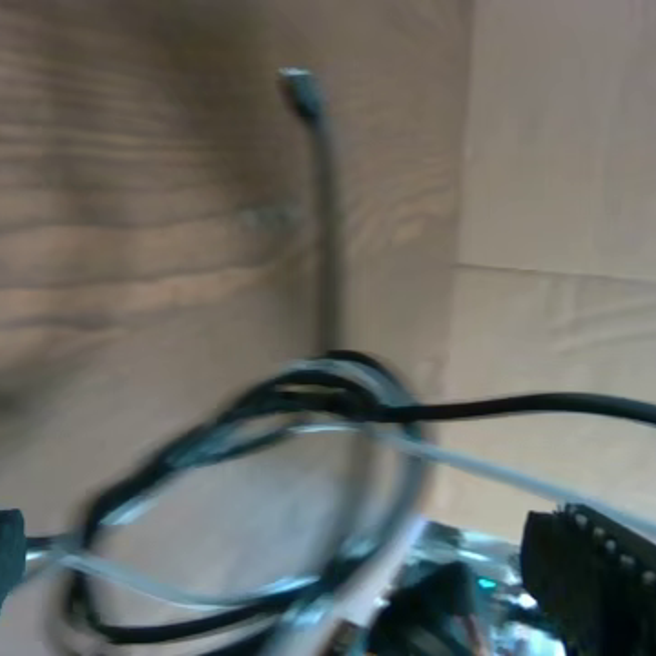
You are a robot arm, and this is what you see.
Q1. The gripper needs to line up with the wooden side board at pixel (x=30, y=157); what side-to-side move does that take, in cm? Return JSON. Count left as positive.
A1. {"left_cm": 9.2}

Q2. In this camera frame, is the wooden side board at pixel (x=30, y=157) above or below where the gripper is pointing, i.e. should it move up or down? Return JSON.
A2. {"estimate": "up"}

Q3. What's the forward offset of the wooden side board at pixel (x=30, y=157) from the fingertips along the tool axis, in cm? Return JSON.
A3. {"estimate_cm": 15.4}

